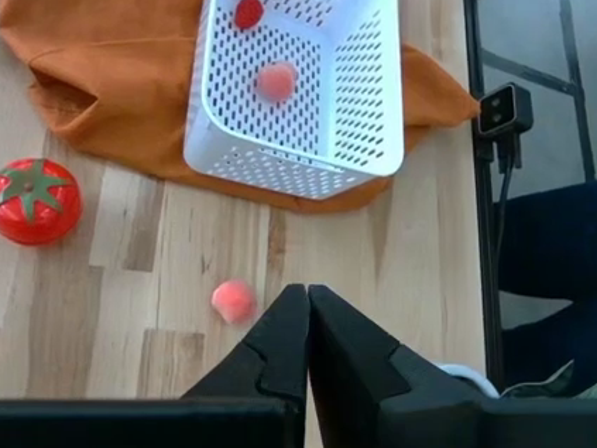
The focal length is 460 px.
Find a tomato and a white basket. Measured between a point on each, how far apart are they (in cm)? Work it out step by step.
Tomato: at (33, 191), depth ~ 27.0 cm
White basket: at (340, 52), depth ~ 42.3 cm
Offset across the image ~ 24.9 cm
Depth offset = 42.3 - 27.0 = 15.3 cm
Total distance = sqrt(offset across the image**2 + depth offset**2) = sqrt(24.9**2 + 15.3**2) = 29.2 cm
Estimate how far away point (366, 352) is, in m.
0.071
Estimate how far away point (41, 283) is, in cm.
30.4
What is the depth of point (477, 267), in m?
0.459
